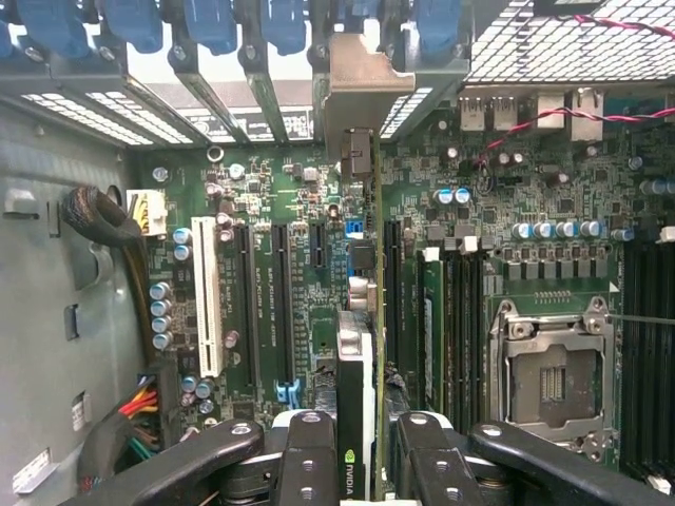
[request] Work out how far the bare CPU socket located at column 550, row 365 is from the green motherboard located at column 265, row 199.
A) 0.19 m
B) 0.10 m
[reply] A) 0.19 m
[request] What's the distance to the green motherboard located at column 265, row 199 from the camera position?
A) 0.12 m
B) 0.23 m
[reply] B) 0.23 m
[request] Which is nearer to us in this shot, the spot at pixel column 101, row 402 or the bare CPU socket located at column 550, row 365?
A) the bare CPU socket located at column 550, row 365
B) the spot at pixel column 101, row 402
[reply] B) the spot at pixel column 101, row 402
